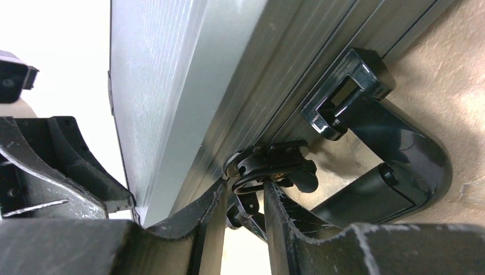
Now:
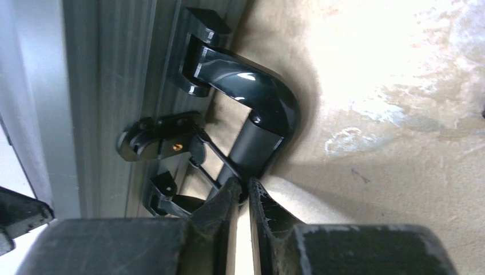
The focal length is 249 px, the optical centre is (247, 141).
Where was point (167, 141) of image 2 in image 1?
[273, 168]
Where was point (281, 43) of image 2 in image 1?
[437, 96]
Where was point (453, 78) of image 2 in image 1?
out of view
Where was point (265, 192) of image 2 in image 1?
on the gripper
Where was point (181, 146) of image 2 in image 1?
[282, 175]
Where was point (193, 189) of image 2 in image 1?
hidden
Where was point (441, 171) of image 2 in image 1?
out of view
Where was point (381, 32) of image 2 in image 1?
out of view
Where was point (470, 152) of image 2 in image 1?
out of view
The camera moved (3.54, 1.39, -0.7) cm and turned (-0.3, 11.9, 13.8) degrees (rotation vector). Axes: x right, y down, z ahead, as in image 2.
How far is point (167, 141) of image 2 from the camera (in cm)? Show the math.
Same point in image 1: (273, 168)
Lens distortion: small
With the camera's turn undone = (273, 168) rotated by (0.3, -11.9, -13.8) degrees = (227, 166)
Shift in x = 227 - 167 = 60 px
Pixels from centre = 227 - 247 = -20 px
Depth = (focal length × move right - pixels from centre × move ahead) / shift = (249 × 3.54 - (-20) × (-0.7)) / 60 = (881.46 - 14) / 60 = 867.46 / 60 = 14.5 cm
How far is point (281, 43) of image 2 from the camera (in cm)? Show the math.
Same point in image 1: (437, 96)
Lens distortion: small
With the camera's turn undone = (437, 96) rotated by (0.3, -11.9, -13.8) degrees = (352, 67)
Shift in x = 352 - 281 = 71 px
Pixels from centre = 352 - 247 = 105 px
Depth = (focal length × move right - pixels from centre × move ahead) / shift = (249 × 3.54 - 105 × (-0.7)) / 71 = (881.46 - (-73.5)) / 71 = 954.96 / 71 = 13.5 cm
